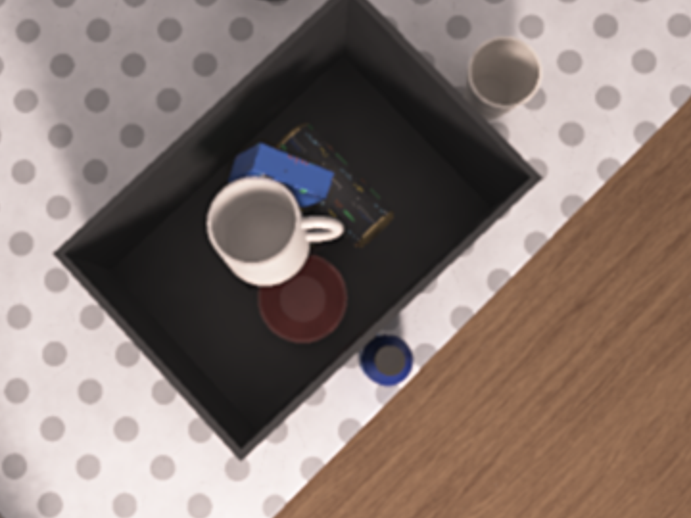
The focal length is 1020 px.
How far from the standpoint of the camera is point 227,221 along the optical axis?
3.266 feet

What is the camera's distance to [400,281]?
1.160m

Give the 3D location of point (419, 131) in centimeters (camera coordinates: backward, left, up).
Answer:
(-116.4, -8.3, 14.5)

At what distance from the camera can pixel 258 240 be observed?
1005 millimetres

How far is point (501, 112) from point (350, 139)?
17.6 cm

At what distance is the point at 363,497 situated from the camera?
1871 mm

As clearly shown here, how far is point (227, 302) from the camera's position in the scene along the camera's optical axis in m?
1.153

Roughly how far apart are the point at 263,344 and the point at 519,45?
1.403 feet

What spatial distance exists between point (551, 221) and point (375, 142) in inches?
8.60

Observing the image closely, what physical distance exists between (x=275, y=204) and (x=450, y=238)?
0.800ft

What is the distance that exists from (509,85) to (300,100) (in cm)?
23.8

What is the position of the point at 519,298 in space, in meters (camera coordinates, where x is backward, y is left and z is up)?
(-1.908, -0.318, -0.072)

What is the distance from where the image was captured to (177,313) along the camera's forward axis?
3.774 ft

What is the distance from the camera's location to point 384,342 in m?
1.052

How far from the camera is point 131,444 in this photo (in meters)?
1.140

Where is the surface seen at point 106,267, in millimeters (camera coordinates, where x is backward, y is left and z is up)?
(-1124, 267, -10)

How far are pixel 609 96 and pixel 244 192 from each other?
46.7 cm

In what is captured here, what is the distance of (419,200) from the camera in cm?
116.8
